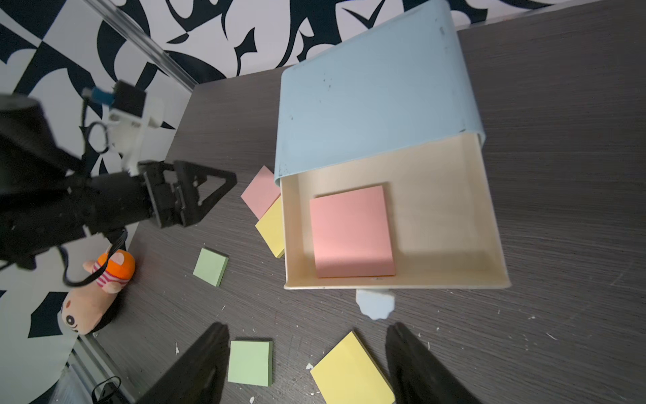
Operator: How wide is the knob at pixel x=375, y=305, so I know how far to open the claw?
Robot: The width across the knob at pixel x=375, y=305 works out to 2.8 centimetres.
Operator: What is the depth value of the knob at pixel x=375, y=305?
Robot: The knob at pixel x=375, y=305 has a depth from the camera of 17.8 centimetres.
